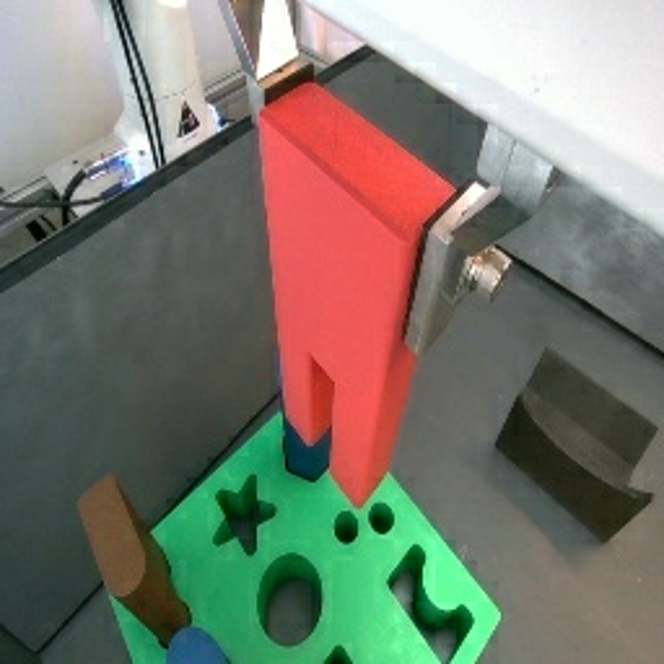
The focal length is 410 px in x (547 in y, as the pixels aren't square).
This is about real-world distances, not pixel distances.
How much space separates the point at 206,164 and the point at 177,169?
0.031 m

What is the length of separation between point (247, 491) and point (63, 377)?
0.598 feet

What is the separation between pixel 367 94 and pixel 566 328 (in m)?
0.354

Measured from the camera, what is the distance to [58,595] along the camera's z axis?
35.4 cm

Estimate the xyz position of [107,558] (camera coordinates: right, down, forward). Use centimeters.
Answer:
(-13.0, 10.1, 24.1)

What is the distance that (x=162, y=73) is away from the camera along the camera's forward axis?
527mm

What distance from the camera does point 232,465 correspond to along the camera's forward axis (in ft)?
1.248

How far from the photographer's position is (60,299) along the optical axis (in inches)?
14.14

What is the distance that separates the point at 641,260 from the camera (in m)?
0.511

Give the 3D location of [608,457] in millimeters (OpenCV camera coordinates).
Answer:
(303, 99, 429)

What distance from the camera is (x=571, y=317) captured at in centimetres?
53.8

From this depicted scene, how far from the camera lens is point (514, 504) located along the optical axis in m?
0.412

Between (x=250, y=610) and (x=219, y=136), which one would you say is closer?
(x=250, y=610)

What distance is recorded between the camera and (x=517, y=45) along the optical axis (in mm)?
67

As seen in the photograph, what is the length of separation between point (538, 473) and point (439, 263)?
1.246 feet

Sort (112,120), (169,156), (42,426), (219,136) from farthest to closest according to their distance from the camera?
1. (112,120)
2. (169,156)
3. (219,136)
4. (42,426)

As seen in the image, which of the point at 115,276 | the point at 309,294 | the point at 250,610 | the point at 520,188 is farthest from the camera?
the point at 115,276

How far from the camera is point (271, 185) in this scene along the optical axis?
0.148 meters

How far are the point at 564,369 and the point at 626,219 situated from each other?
197 millimetres

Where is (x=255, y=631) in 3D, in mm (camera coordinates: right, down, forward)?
(-53, 172, 312)

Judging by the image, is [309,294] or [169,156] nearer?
[309,294]

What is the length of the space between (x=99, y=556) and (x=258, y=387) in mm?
234

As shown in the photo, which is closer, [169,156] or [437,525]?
[437,525]
